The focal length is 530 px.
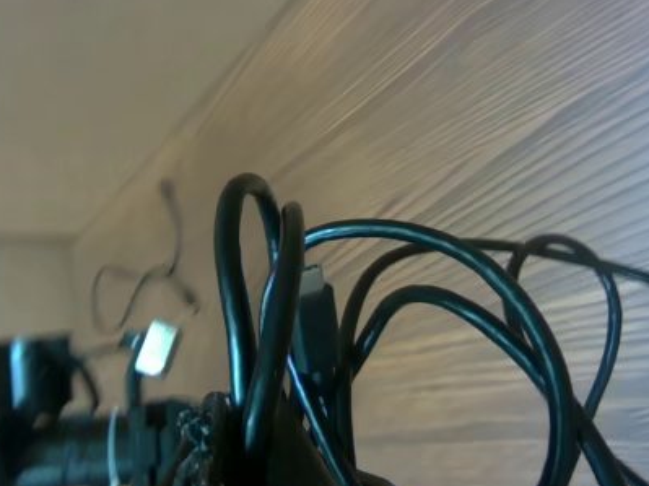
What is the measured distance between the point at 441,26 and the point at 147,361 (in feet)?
1.190

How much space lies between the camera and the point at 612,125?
34.9cm

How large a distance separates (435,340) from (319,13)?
0.335 meters

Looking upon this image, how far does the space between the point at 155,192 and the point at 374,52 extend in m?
0.447

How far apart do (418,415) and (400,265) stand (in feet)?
0.410

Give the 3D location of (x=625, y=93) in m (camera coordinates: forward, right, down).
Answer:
(0.343, 0.182, -0.092)

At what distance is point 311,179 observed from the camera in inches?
21.39

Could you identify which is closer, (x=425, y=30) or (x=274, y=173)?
(x=425, y=30)

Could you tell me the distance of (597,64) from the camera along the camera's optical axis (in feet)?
1.157

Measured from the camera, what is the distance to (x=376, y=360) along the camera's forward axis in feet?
1.596

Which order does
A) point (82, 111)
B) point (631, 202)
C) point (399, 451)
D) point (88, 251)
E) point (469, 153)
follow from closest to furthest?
point (631, 202) < point (469, 153) < point (399, 451) < point (82, 111) < point (88, 251)

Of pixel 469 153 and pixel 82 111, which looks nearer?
pixel 469 153

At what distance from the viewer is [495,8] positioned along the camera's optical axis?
39.9cm

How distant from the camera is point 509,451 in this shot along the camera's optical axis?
400 mm

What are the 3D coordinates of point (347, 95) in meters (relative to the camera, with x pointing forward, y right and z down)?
(0.506, 0.020, -0.141)

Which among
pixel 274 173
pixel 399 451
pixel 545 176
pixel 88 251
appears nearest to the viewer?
pixel 545 176

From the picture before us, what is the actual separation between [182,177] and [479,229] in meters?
0.453

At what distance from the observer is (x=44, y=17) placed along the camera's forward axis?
487 mm

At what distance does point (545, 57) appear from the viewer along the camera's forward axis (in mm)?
375

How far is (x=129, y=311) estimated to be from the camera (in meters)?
0.868

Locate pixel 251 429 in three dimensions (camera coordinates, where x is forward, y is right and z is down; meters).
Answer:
(0.075, -0.011, 0.026)

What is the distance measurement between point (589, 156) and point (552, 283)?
0.283ft

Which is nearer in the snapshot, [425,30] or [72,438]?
[72,438]
